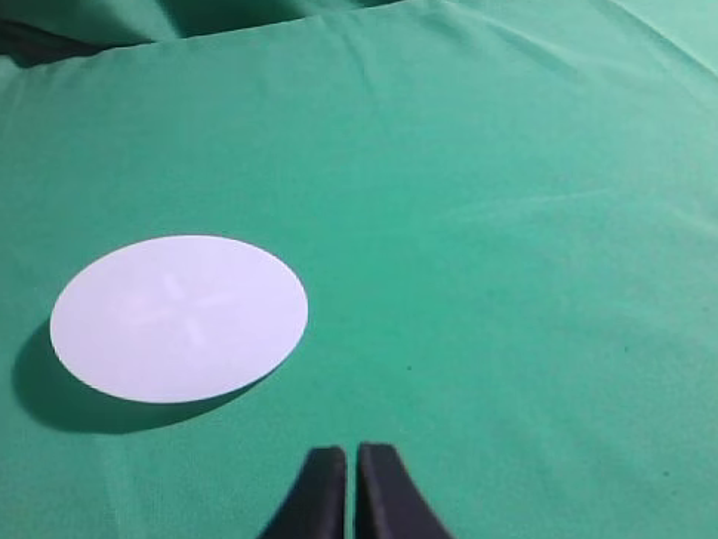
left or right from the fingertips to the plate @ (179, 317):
left
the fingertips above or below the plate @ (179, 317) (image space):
below
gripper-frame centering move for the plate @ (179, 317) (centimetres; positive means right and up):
-7.9, -5.3
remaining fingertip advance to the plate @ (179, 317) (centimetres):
21.6
